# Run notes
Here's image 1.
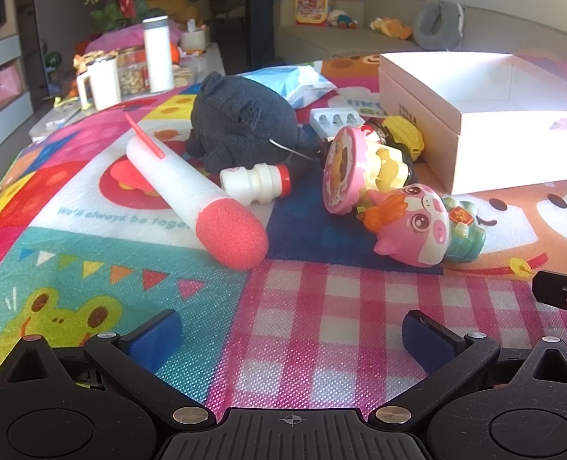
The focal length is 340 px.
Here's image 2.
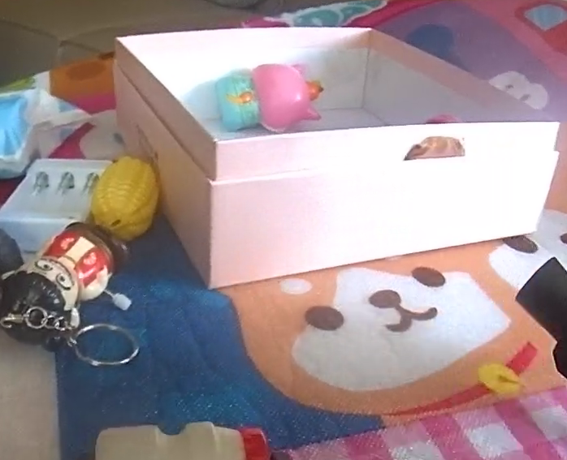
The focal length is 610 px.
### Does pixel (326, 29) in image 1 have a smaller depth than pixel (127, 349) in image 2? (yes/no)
No.

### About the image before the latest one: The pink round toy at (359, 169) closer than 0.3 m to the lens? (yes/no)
Yes.

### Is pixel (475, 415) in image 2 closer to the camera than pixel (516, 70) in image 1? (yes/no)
Yes.

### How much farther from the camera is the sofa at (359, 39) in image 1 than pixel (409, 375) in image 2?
1.27 m.

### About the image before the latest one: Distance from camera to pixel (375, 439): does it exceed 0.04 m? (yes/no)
Yes.

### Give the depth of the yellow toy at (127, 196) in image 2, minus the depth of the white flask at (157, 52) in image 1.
-0.45 m.

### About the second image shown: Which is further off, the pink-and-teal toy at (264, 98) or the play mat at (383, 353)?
The pink-and-teal toy.

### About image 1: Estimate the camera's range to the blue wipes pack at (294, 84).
0.35 m.

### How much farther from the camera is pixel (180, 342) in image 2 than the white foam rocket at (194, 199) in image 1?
0.03 m.

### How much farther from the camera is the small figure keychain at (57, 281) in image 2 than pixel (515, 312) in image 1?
0.06 m.

